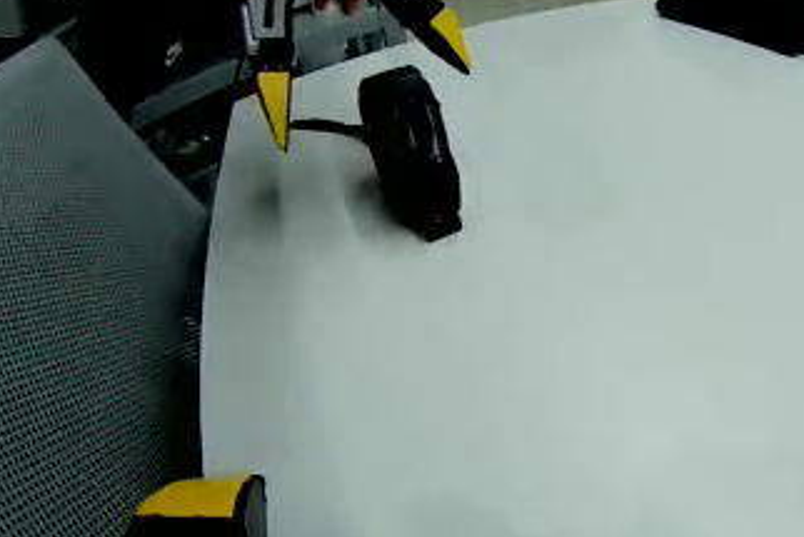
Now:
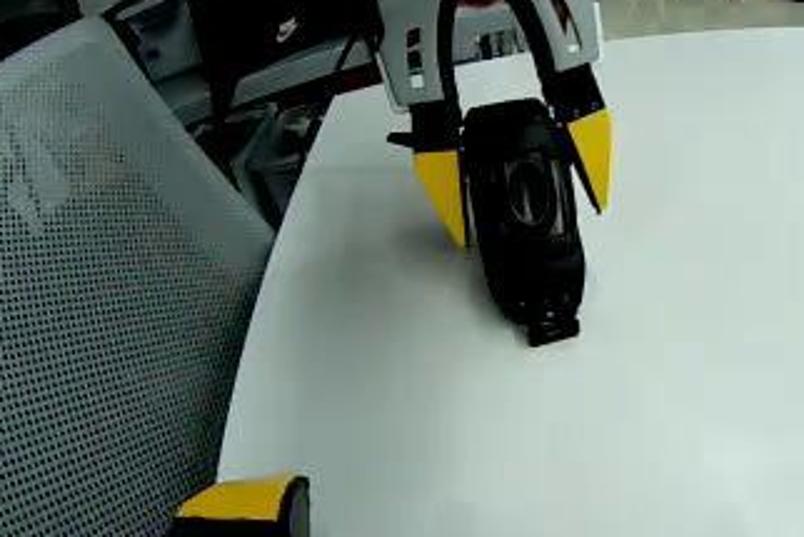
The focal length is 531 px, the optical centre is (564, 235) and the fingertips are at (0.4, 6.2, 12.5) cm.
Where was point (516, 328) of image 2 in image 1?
[414, 247]
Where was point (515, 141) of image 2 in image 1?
[401, 98]
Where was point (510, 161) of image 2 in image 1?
[396, 108]
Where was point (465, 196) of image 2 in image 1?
[368, 147]
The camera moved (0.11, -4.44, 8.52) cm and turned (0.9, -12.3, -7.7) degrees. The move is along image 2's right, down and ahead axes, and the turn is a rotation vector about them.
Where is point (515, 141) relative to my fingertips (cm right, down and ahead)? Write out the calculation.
Same point in image 1: (401, 98)
Lens distortion: too large to triangulate
Depth ~ 21.7 cm
Right of the camera = (x - centre x) * depth / focal length = (515 - 564) * 21.7 / 531 = -2.0 cm
Down from the camera = (y - centre y) * depth / focal length = (141 - 235) * 21.7 / 531 = -3.8 cm
Offset = (right, down, depth) - fingertips = (-2.0, -3.8, 21.7) - (0.4, 6.2, 12.5) = (-2.4, -10.0, 9.2) cm
Between the fingers? no
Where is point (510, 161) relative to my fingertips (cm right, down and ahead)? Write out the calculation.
Same point in image 1: (396, 108)
Lens distortion: too large to triangulate
Depth ~ 21.5 cm
Right of the camera = (x - centre x) * depth / focal length = (510 - 564) * 21.5 / 531 = -2.2 cm
Down from the camera = (y - centre y) * depth / focal length = (161 - 235) * 21.5 / 531 = -3.0 cm
Offset = (right, down, depth) - fingertips = (-2.2, -3.0, 21.5) - (0.4, 6.2, 12.5) = (-2.6, -9.2, 9.0) cm
Between the fingers? no
